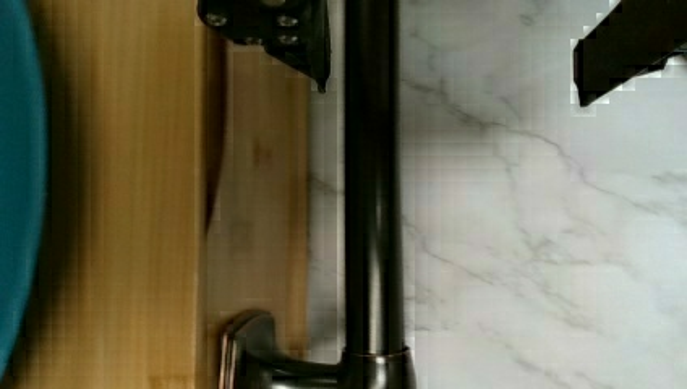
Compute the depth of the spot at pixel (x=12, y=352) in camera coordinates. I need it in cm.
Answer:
Roughly 15.1 centimetres.
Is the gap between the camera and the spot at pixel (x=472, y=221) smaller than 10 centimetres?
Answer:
no
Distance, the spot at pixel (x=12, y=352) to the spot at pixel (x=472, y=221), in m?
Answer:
Roughly 0.202 metres in a straight line.
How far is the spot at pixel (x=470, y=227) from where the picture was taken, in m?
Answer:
That's 0.261 metres.
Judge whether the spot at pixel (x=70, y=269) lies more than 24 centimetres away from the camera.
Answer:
no
